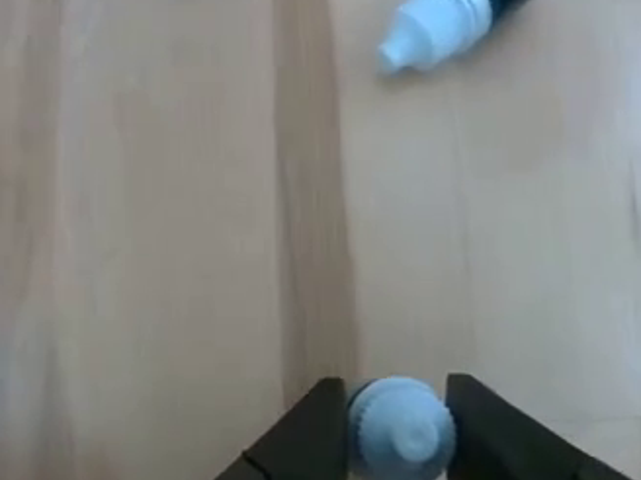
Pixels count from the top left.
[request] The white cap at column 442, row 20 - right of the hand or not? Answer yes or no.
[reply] yes
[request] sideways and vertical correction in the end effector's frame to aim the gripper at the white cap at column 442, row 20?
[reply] Move 11 mm right and 65 mm up.
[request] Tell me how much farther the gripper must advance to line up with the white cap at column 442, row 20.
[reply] Around 50 mm forward.
